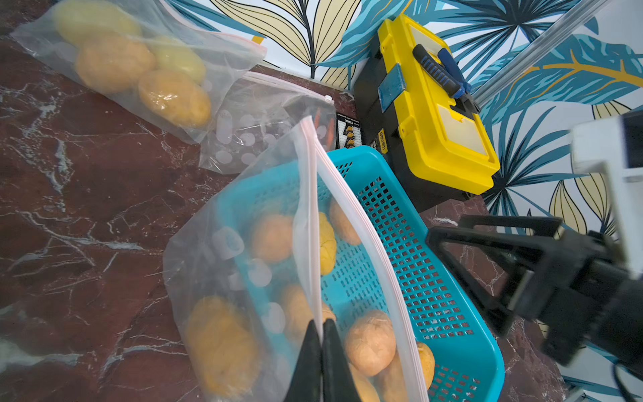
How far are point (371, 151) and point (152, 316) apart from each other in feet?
1.141

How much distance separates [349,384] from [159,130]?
0.396 metres

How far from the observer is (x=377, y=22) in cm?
49.3

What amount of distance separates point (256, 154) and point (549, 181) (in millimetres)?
718

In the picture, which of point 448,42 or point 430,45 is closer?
point 430,45

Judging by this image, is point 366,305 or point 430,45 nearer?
point 366,305

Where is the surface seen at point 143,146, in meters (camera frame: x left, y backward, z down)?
(0.249, -0.316, -0.071)

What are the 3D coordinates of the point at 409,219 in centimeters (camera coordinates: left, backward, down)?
(-13.7, -34.7, 2.9)

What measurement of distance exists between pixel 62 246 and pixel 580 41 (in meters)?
1.025

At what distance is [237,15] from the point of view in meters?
0.432

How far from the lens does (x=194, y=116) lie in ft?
1.057

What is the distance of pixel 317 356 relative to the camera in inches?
2.88

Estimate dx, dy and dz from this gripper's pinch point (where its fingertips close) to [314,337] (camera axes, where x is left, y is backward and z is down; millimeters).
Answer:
(2, 15, -4)

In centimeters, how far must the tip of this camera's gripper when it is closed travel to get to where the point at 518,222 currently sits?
22.8

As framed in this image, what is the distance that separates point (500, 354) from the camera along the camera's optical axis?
305 millimetres

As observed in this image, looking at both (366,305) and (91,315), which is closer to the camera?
(91,315)

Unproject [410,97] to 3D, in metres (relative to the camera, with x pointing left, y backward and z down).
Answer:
(-0.151, -0.378, -0.161)

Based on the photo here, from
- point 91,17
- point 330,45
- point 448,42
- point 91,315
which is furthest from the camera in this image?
point 448,42

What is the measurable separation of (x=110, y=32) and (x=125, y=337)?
0.352 m

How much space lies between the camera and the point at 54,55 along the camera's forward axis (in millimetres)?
282

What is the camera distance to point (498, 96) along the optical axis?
0.683m

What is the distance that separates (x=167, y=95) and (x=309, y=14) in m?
0.324

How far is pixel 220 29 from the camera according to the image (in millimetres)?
447

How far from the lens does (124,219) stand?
0.273 meters

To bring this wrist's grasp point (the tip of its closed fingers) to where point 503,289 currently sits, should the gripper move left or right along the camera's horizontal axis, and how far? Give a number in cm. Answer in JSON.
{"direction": "right", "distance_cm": 12.8}

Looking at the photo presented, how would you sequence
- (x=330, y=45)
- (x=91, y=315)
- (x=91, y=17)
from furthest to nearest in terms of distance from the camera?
(x=330, y=45) > (x=91, y=17) > (x=91, y=315)

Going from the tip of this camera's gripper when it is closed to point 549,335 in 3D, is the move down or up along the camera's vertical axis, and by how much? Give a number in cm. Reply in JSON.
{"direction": "down", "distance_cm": 3.1}
